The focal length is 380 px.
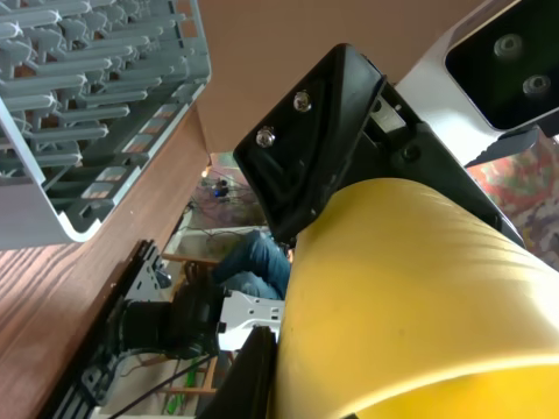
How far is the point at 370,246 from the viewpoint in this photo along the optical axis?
0.08 m

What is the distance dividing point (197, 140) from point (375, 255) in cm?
84.9

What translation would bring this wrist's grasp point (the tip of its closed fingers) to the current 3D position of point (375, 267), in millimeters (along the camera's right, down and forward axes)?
(19, -23, -23)

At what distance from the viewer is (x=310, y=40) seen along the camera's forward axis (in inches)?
30.36

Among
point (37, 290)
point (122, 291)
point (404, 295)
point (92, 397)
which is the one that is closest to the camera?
point (404, 295)

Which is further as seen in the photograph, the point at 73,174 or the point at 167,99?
the point at 167,99

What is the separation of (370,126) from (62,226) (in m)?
0.25

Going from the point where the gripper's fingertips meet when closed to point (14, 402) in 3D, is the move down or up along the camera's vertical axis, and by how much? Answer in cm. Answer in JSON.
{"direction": "down", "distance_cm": 15.0}

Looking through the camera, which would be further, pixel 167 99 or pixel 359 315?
pixel 167 99

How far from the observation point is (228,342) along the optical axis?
0.46 meters

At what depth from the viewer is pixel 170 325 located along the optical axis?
0.48 metres

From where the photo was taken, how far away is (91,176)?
0.41 meters

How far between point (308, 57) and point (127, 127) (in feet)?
1.45

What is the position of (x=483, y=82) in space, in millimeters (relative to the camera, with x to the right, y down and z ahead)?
(83, -52, 153)

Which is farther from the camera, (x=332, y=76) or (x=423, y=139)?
(x=423, y=139)

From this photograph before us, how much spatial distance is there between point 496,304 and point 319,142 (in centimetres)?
9.1

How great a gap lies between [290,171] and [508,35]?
9.3 cm

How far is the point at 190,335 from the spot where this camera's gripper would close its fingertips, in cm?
39.4

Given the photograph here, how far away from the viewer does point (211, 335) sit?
0.46 meters

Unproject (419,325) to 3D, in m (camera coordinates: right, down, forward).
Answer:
(0.021, 0.017, 0.055)

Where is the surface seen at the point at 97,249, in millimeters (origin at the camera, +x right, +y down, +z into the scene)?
(-239, 53, 495)

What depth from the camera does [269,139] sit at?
5.85 inches

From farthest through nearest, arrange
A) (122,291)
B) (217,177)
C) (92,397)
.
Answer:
(217,177) → (122,291) → (92,397)

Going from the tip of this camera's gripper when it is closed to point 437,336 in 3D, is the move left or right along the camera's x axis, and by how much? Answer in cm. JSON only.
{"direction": "right", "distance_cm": 2.2}

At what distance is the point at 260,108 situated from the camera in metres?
0.86

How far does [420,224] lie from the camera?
8.4cm

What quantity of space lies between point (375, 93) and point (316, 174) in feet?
0.15
